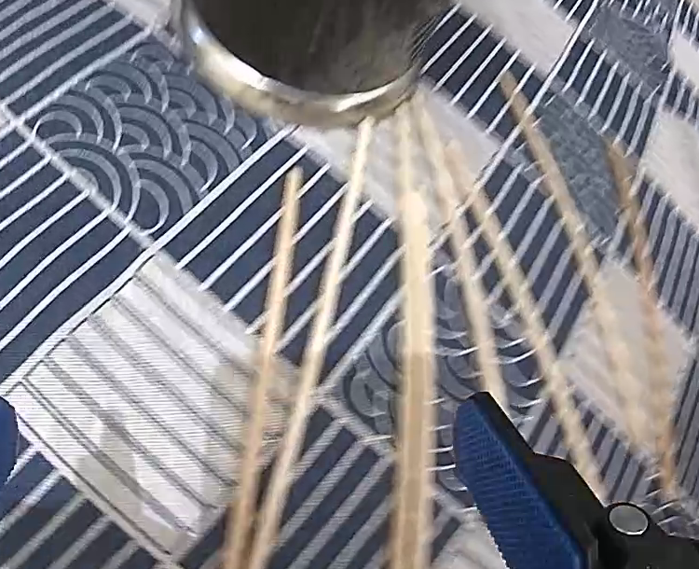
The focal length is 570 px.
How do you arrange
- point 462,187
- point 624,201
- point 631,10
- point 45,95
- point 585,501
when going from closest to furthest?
point 585,501
point 45,95
point 462,187
point 624,201
point 631,10

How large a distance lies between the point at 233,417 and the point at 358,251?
0.254 feet

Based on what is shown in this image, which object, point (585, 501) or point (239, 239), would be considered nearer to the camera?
point (585, 501)

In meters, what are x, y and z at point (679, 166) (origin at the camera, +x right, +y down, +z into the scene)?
(0.217, -0.069, 0.321)

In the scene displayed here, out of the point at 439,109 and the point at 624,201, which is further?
the point at 624,201

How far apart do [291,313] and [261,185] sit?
1.99 inches

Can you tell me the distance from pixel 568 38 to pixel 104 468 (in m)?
0.343

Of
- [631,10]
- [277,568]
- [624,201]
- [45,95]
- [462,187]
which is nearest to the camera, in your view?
[277,568]

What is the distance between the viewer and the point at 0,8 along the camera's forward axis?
0.195 meters

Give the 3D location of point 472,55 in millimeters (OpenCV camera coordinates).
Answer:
(69, -117, 281)

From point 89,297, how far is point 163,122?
7.5 centimetres

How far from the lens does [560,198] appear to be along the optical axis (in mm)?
266

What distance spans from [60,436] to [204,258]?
0.077 metres

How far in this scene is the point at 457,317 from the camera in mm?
221

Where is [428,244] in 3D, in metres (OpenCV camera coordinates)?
(0.032, -0.015, 0.227)

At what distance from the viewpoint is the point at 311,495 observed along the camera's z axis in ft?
0.590

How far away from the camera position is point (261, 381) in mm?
186

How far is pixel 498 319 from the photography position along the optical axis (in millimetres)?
228

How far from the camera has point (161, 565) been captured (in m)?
0.155

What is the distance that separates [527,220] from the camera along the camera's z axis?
0.253m

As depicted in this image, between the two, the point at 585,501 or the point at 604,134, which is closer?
the point at 585,501

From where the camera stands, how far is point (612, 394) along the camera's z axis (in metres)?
0.239

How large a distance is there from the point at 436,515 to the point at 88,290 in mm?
144
